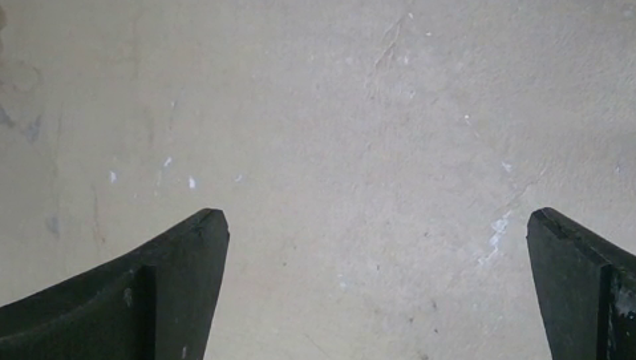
### Is pixel (375, 105) nearer to the point the photo was taken from than pixel (48, 63)?
Yes.

### Tell me how far into the scene pixel (591, 250) sits, measured from the camera. Give it in cm.
Around 10.5 cm.

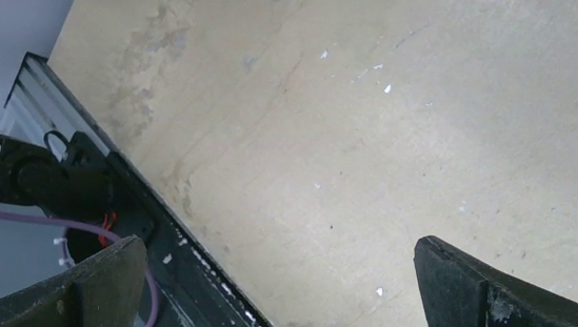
### Is pixel (99, 254) nearer to the point the photo was taken from than pixel (482, 110)?
Yes.

### Tell me how far into the scene pixel (566, 92) sits, measured from the camera. Give it in cm.
Around 30.9 cm.

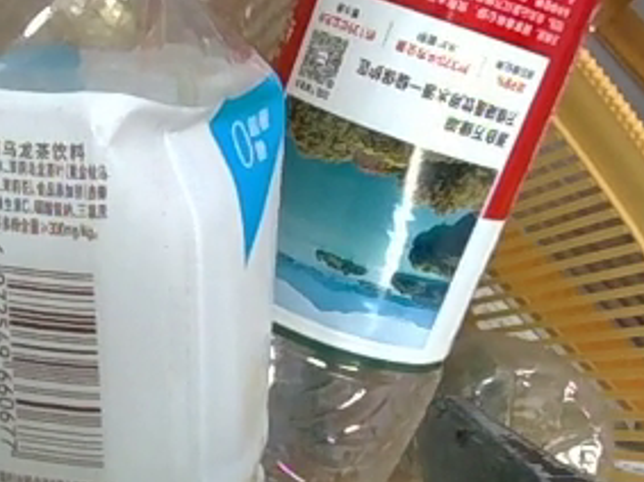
### Is pixel (76, 144) nearer to the point the photo was taken from than pixel (508, 78)?
Yes.

### Tell me how far into the scene pixel (110, 176) sits, measured from the camera. Give it in cm.
Around 12.7 cm.

